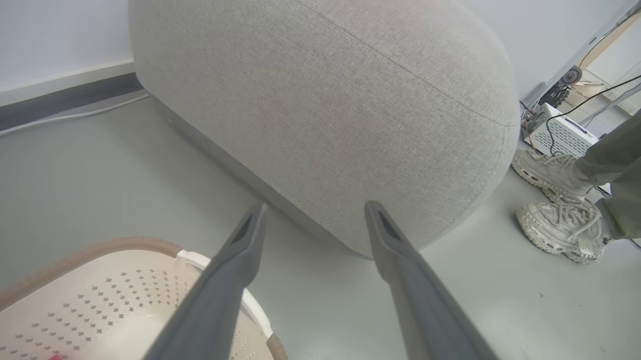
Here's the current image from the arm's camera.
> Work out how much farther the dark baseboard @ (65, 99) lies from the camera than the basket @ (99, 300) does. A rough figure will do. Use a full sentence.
From the viewpoint, the dark baseboard @ (65, 99) is farther than the basket @ (99, 300) by approximately 21 centimeters.
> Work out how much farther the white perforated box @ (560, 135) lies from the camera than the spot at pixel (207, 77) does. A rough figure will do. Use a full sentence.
From the viewpoint, the white perforated box @ (560, 135) is farther than the spot at pixel (207, 77) by approximately 69 centimeters.
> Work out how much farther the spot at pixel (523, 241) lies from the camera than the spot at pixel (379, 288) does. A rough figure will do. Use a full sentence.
From the viewpoint, the spot at pixel (523, 241) is farther than the spot at pixel (379, 288) by approximately 21 centimeters.
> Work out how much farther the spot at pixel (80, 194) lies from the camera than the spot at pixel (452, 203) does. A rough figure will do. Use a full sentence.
From the viewpoint, the spot at pixel (80, 194) is farther than the spot at pixel (452, 203) by approximately 11 centimeters.
